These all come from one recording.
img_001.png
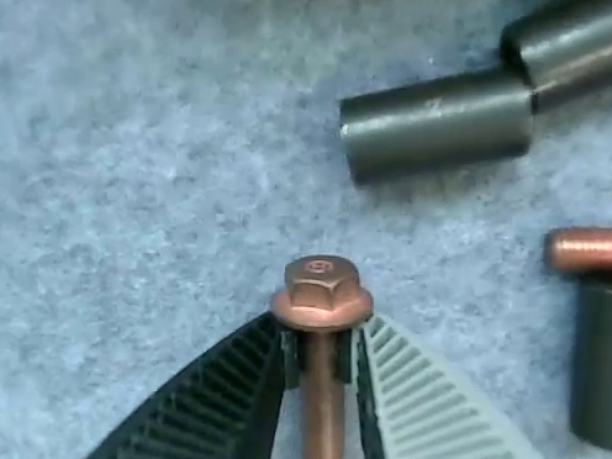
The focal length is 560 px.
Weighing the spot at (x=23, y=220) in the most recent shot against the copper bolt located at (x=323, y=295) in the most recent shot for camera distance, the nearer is the copper bolt located at (x=323, y=295) in the most recent shot.
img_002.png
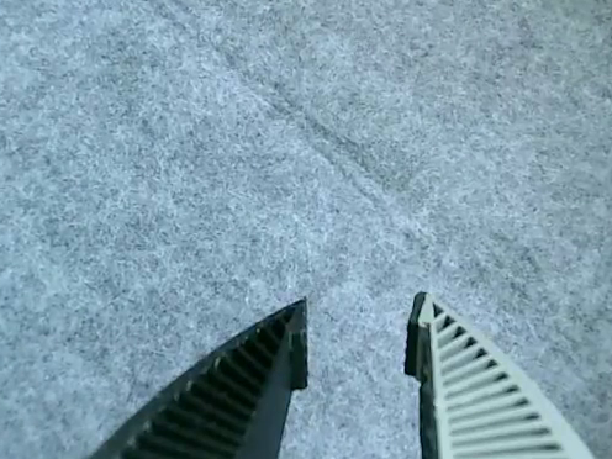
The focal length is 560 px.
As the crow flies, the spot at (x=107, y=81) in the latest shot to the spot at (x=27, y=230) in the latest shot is two inches.
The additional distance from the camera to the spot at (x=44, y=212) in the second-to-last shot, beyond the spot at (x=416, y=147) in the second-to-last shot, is one inch.
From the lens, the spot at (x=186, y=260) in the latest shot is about six inches away.
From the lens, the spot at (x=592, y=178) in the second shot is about seven inches away.
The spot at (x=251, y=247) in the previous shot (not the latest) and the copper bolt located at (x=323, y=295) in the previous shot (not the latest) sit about one inch from each other.
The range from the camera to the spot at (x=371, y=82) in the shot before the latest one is four inches.
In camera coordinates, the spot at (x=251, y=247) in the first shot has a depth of five inches.
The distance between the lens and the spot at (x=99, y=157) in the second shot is seven inches.
